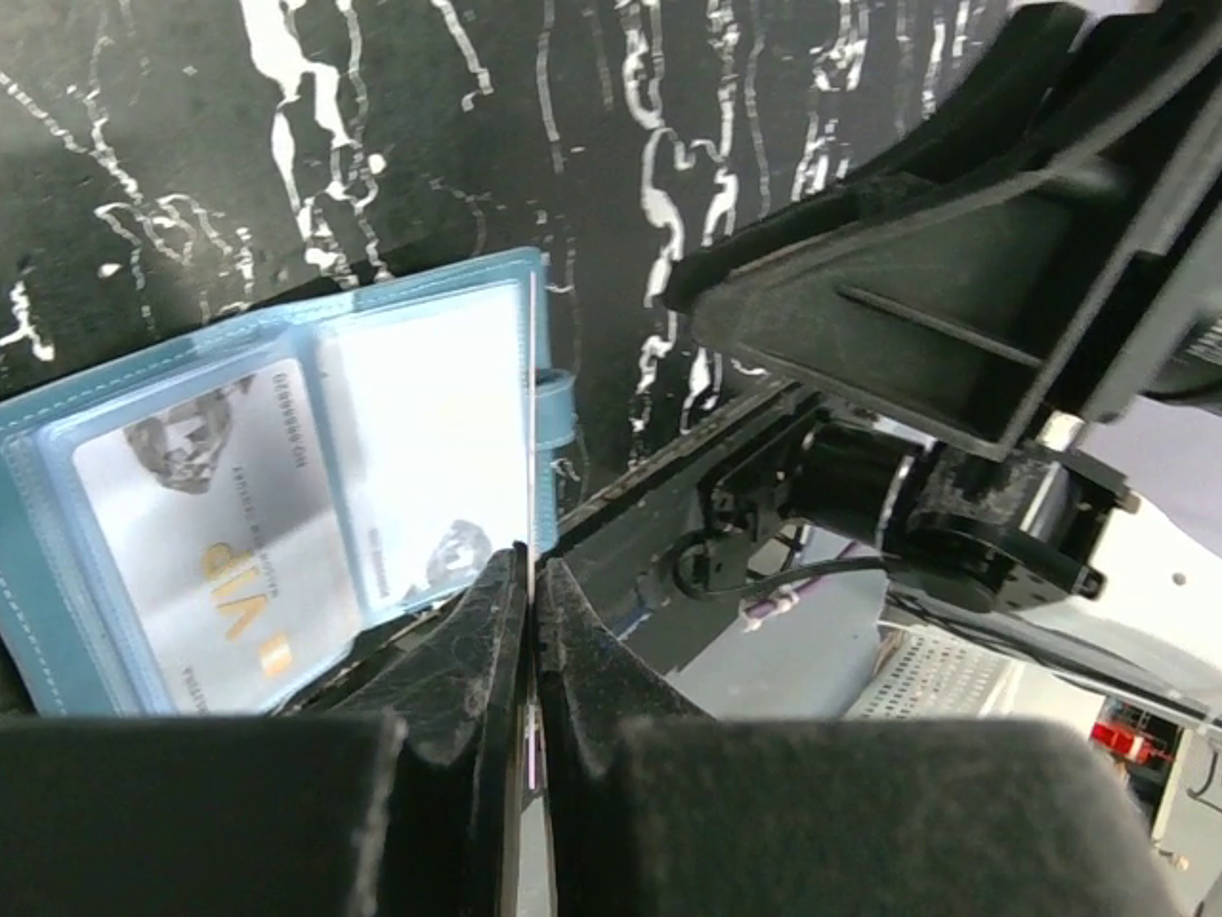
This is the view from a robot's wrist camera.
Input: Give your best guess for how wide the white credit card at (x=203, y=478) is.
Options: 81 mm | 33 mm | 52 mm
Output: 52 mm
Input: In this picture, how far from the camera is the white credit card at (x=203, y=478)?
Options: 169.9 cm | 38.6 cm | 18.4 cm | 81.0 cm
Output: 18.4 cm
